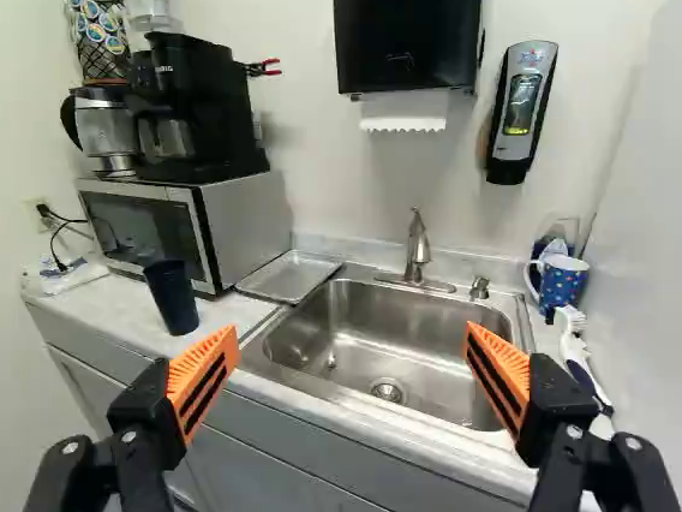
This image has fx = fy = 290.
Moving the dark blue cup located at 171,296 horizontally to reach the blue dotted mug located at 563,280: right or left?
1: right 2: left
1
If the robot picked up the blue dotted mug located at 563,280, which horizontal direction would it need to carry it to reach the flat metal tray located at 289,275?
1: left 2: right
1
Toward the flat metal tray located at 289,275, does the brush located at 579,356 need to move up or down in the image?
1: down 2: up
2
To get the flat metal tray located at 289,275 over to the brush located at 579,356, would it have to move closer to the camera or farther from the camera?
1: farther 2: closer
2
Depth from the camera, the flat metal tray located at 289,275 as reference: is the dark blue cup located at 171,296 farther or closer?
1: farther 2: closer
2
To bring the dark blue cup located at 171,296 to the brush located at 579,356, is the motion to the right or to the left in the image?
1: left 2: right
2
